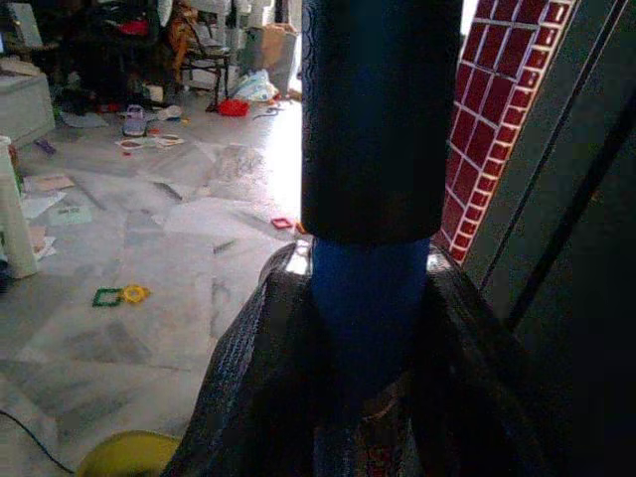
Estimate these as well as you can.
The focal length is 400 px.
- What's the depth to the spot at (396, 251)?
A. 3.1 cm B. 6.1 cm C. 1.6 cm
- B. 6.1 cm
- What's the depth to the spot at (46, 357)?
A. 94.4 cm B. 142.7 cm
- A. 94.4 cm
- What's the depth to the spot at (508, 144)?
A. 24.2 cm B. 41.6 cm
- B. 41.6 cm
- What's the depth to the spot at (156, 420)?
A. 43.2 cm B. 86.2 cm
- B. 86.2 cm
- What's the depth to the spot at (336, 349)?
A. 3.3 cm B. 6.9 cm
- B. 6.9 cm
